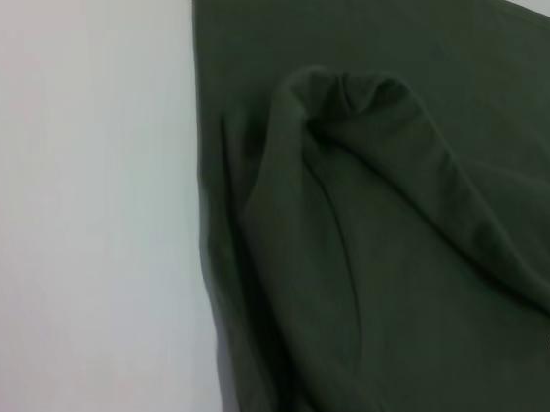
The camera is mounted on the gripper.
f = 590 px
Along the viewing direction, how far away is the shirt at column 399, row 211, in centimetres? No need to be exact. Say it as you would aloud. Twenty-nine centimetres
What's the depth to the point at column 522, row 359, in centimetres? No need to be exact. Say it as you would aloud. Twenty-eight centimetres
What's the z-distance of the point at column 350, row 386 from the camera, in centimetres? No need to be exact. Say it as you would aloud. Twenty-one centimetres
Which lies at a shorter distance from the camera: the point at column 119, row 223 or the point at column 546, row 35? The point at column 119, row 223
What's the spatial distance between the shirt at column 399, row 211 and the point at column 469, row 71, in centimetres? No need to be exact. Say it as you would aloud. Sixteen centimetres
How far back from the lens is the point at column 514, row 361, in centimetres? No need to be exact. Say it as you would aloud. Twenty-eight centimetres
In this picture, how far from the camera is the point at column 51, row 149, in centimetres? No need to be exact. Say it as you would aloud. Twenty-two centimetres
